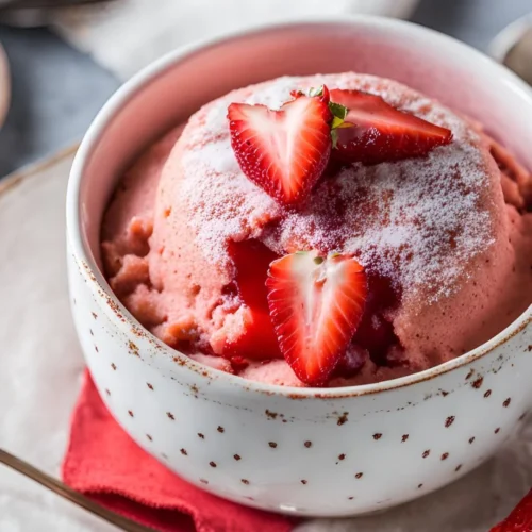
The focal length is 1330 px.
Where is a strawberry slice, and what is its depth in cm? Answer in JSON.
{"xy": [315, 310], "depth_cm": 31.3}
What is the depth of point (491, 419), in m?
0.324
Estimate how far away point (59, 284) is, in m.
0.407
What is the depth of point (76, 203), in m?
0.340
